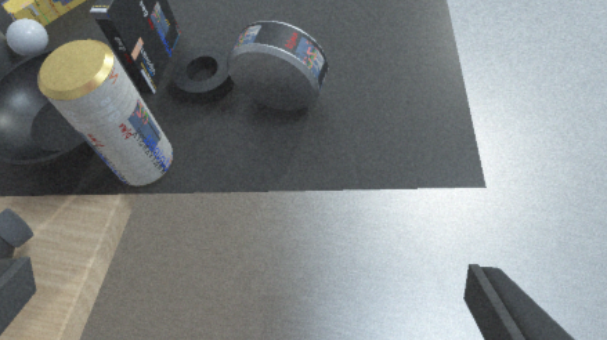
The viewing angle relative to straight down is 29°.
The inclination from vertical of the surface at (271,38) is 86°.
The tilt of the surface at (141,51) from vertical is 0°.
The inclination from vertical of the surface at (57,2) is 0°.
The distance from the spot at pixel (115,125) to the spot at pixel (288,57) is 14.0 cm.
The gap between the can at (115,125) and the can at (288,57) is 7.5 cm.
